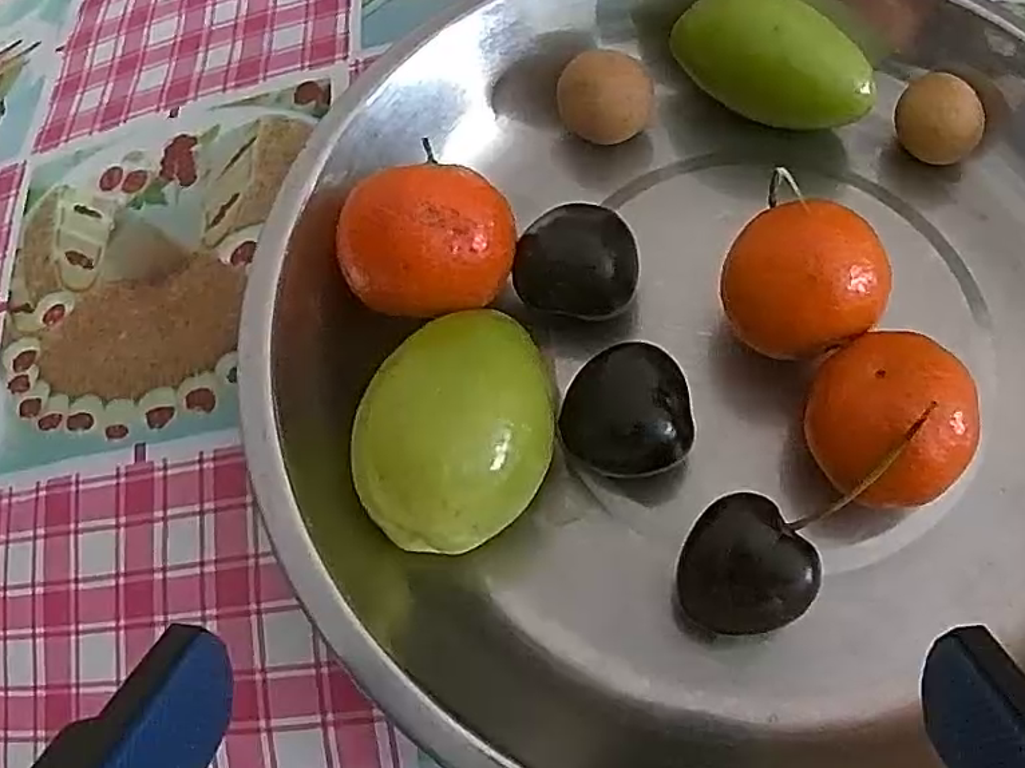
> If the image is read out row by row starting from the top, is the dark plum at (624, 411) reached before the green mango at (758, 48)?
No
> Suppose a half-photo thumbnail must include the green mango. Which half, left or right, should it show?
Right
